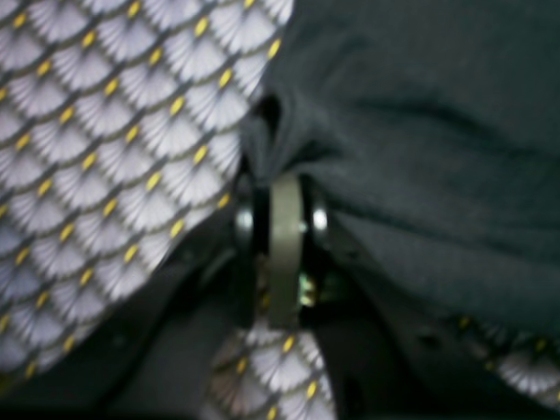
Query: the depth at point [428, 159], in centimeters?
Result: It's 17.5 centimeters away.
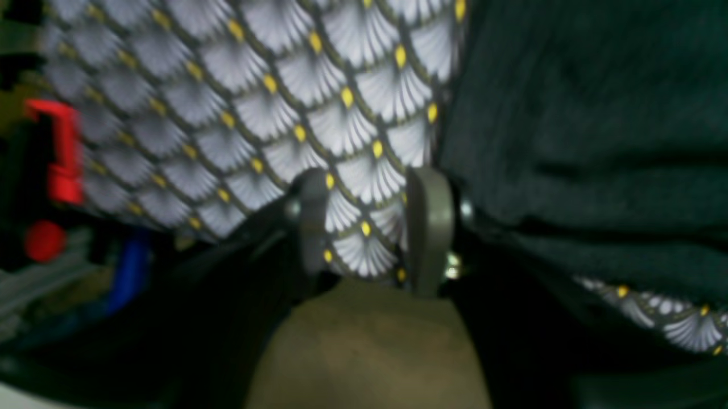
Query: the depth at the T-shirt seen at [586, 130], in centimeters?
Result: It's 12.4 centimeters away.
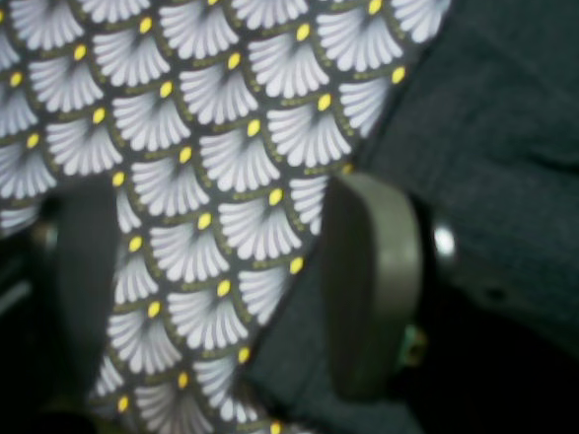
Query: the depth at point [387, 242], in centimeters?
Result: It's 8.4 centimeters away.
